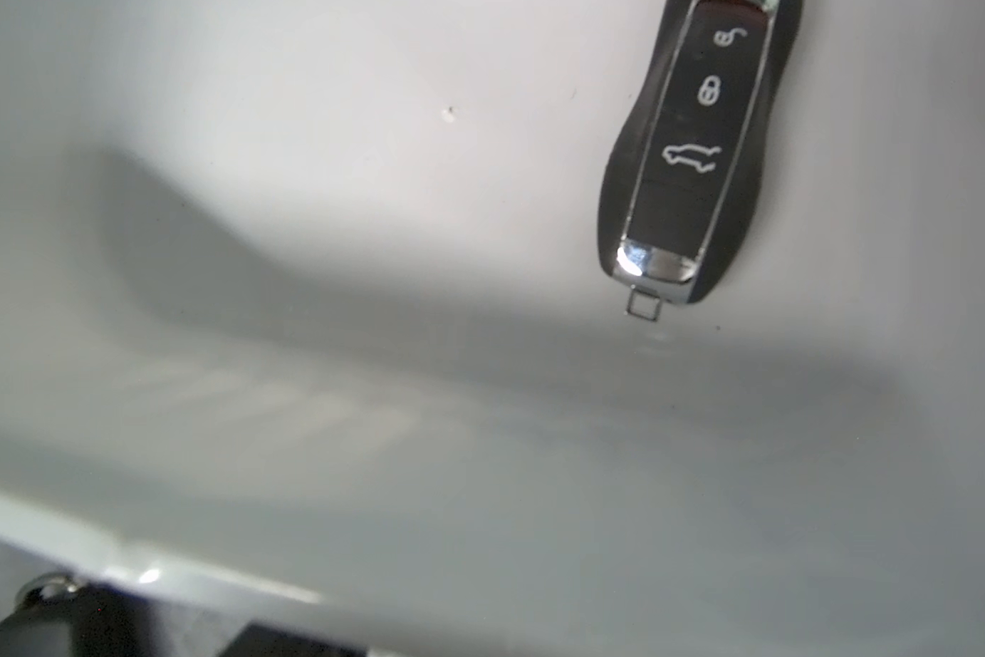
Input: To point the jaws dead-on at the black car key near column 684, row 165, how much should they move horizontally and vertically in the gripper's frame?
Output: 0.031 m right / 0.060 m up
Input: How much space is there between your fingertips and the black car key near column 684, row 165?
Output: 0.076 m
